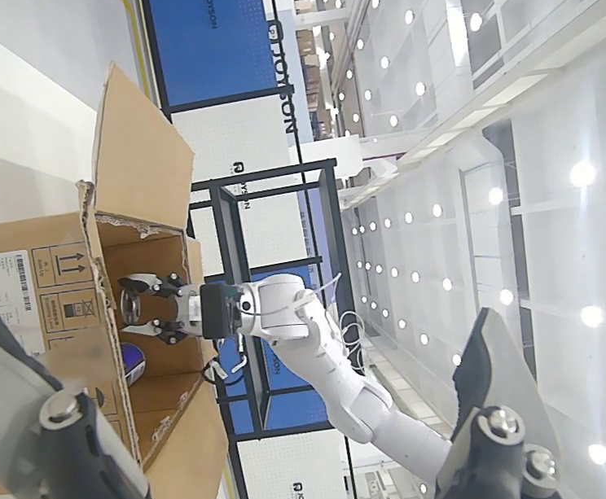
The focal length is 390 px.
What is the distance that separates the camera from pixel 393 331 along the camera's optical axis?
6932 millimetres

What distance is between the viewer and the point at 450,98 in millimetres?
5256

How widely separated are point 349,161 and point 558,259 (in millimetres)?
2869

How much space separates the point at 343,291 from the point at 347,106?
5.742 m

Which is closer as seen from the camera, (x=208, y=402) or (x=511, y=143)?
(x=208, y=402)

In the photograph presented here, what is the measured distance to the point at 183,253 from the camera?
2.012ft

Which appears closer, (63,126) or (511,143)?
(63,126)

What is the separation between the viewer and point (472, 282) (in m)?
5.647

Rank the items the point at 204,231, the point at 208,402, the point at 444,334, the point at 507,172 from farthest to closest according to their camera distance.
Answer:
the point at 444,334 > the point at 507,172 > the point at 204,231 > the point at 208,402

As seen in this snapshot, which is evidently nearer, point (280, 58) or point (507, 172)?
point (280, 58)

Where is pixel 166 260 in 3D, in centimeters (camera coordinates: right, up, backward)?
(-21.5, -1.8, -61.0)

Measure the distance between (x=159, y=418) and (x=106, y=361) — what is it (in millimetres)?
159

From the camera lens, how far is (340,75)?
6.311m

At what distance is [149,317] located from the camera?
1.969 ft

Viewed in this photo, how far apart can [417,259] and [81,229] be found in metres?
6.567

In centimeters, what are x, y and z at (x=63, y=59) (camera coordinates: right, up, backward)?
(-118.6, 94.6, -195.3)

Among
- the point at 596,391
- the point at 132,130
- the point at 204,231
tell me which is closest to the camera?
the point at 132,130

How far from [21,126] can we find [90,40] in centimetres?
230.3

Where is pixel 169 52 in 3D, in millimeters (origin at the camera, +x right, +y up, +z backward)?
(-1077, 1580, -3247)

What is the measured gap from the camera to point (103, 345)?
310mm

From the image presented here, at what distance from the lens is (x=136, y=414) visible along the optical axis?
44.5 cm

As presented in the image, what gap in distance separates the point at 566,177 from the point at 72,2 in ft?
16.131

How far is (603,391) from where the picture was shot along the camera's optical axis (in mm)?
4208
